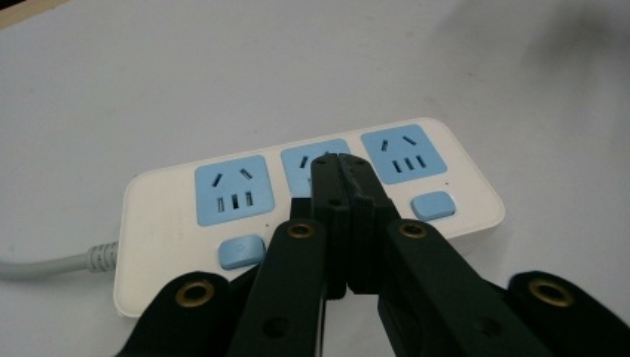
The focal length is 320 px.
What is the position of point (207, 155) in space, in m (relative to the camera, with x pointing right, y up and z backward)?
(-0.066, 0.014, -0.198)

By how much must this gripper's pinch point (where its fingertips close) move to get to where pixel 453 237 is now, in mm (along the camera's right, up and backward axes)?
(48, -22, -22)

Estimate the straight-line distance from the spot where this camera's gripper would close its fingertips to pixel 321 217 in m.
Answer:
0.032

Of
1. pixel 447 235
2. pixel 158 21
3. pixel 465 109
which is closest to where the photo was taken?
pixel 447 235

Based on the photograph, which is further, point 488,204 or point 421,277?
point 488,204

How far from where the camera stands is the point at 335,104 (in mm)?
225

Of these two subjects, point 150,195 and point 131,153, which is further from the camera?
point 131,153

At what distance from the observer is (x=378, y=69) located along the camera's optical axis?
0.820ft

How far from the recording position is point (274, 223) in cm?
13.8

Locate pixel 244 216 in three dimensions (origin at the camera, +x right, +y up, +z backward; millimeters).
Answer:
(-31, -16, -140)

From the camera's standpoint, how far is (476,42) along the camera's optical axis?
10.75 inches

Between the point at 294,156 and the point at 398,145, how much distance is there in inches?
2.07

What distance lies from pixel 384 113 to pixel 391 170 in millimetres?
78

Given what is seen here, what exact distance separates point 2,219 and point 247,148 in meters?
0.138

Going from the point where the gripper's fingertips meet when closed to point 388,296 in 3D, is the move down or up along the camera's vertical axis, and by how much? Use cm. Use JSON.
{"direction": "down", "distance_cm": 2.6}

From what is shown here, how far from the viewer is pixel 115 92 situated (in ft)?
0.776

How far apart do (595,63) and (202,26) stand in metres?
0.328

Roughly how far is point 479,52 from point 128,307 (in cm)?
29.3

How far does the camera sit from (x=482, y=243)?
0.162m

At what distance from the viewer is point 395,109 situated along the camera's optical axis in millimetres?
222

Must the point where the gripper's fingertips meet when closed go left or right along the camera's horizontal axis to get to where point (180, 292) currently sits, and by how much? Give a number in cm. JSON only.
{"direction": "left", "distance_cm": 3.5}

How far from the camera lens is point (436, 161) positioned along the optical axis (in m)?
0.157

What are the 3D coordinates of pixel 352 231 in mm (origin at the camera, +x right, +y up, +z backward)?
(9, -13, -81)

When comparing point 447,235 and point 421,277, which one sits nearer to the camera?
point 421,277

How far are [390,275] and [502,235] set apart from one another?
121mm

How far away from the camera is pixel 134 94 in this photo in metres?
0.235

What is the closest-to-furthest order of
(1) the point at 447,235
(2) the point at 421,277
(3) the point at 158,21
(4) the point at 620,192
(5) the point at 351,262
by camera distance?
(2) the point at 421,277 → (5) the point at 351,262 → (1) the point at 447,235 → (4) the point at 620,192 → (3) the point at 158,21
